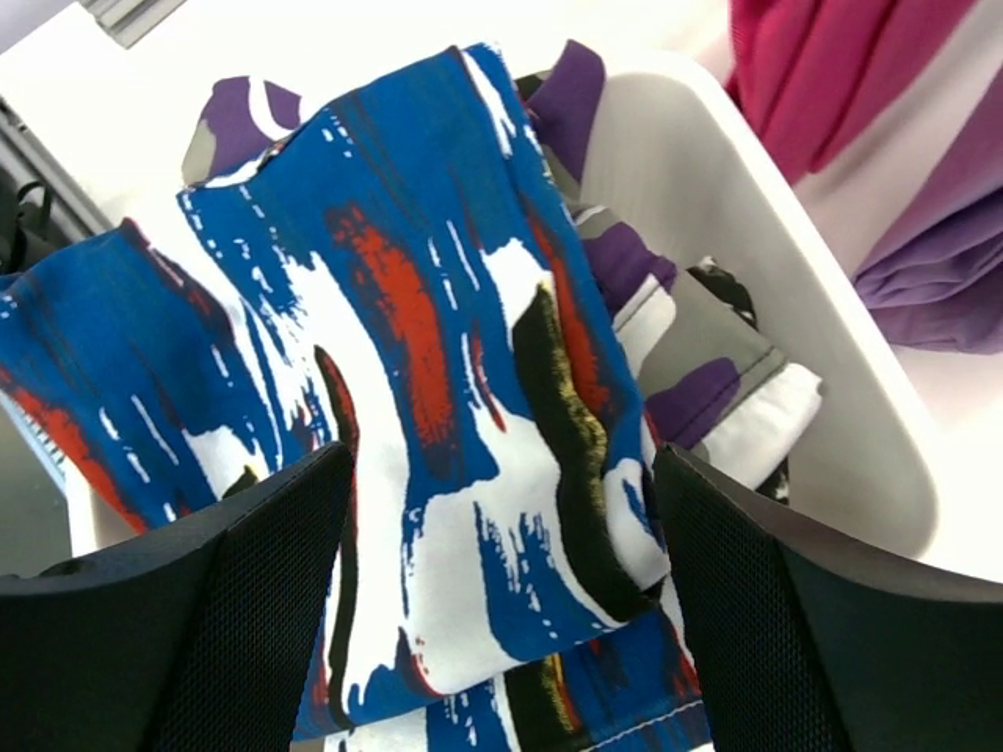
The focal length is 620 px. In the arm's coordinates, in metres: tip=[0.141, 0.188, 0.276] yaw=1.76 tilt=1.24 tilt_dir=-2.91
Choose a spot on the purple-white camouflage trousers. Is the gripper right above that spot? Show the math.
Purple-white camouflage trousers: pixel (709, 390)
Where the gripper would land: (522, 482)
Offset right in the picture ≈ 0.071 m
Offset up in the picture ≈ 0.045 m
Picture right, in the arm's axes = (cos(yaw), sin(yaw)) = (cos(1.76), sin(1.76)) = (-0.188, 0.982)
Picture up, in the arm's axes = (-sin(yaw), cos(yaw)) = (-0.982, -0.188)
Move = offset right × picture right + offset up × picture up = 0.071 × (-0.188, 0.982) + 0.045 × (-0.982, -0.188) = (-0.058, 0.061) m
New position = tip + move = (0.141, 0.188) + (-0.058, 0.061) = (0.083, 0.249) m
Length of the move = √((-0.058)² + 0.061²) = 0.084 m
Lined up (within 0.02 m)? 0.084 ≥ 0.02, so no
